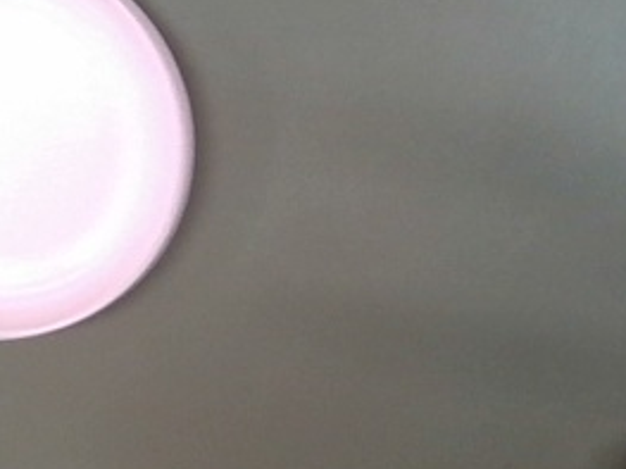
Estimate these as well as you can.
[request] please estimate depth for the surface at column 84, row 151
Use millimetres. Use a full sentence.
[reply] The estimated depth of the surface at column 84, row 151 from the camera is 458 millimetres.
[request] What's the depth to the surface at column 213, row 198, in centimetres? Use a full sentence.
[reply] Looking through the camera, the surface at column 213, row 198 is about 47.7 centimetres away.
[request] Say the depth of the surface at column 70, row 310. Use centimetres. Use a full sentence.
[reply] Along the camera's viewing axis, the surface at column 70, row 310 is 46.6 centimetres out.
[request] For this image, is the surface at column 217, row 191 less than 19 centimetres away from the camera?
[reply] no
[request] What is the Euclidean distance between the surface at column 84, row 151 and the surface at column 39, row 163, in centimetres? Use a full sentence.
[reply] The surface at column 39, row 163 lies at a distance from the surface at column 84, row 151 of about 2.4 centimetres.
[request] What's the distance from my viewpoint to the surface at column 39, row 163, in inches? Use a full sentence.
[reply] The distance from the camera to the surface at column 39, row 163 is 18.0 inches.
